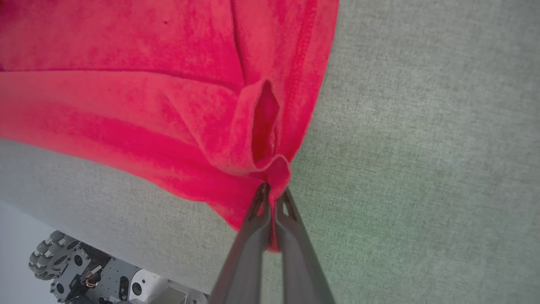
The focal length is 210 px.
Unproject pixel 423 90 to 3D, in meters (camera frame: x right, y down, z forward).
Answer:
(0.076, -0.029, 0.101)

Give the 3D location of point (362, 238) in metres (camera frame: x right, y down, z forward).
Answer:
(0.050, 0.047, 0.113)

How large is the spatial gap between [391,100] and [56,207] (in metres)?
0.263

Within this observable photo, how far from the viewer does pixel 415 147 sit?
10.4 centimetres

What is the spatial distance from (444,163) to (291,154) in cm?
7.6

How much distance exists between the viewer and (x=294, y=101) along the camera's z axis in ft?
0.351

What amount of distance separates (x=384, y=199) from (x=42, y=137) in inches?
9.01

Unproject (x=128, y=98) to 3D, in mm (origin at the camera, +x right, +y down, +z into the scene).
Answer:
(-83, -31, 120)

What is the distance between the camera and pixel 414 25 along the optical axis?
99 mm

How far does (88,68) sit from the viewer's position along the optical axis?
0.133 m

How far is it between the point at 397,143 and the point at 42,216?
288 millimetres

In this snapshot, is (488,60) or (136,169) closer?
(488,60)

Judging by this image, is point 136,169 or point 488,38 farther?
point 136,169

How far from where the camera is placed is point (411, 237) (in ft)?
0.353

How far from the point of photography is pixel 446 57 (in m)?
0.098

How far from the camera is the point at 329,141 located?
11.1cm

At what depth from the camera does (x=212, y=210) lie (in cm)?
13.2

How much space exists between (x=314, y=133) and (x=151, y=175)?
0.329 feet

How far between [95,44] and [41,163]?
4.54 inches

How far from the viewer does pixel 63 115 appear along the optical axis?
0.451 ft
